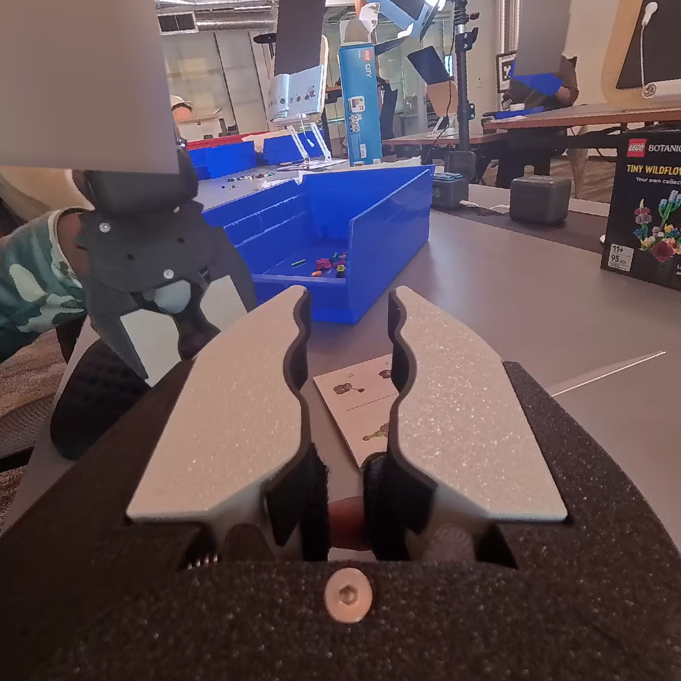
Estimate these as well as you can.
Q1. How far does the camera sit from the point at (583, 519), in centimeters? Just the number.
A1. 6.3

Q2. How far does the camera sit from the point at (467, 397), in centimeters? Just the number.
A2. 8.4

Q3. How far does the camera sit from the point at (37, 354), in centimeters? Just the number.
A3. 219.5

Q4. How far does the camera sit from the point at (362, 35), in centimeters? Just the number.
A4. 77.7

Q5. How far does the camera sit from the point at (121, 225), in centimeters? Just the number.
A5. 23.8

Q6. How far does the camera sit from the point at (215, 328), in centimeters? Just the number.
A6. 26.6

